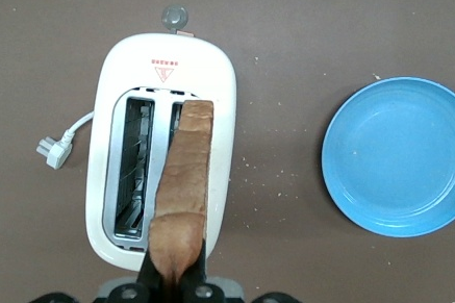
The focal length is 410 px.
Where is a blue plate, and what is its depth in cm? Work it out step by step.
Location: (404, 156)
Opposite edges: (368, 229), (440, 85)
Size in the image = √((440 − 368)² + (229 − 85)²) = 161 px
Real size ≈ 19.8 cm
Distance from the camera = focal length × real size / size in the image = 410 × 19.8 / 161 = 50.4 cm
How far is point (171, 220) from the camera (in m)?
0.14
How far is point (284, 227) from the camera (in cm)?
52.4
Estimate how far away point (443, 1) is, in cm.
50.6
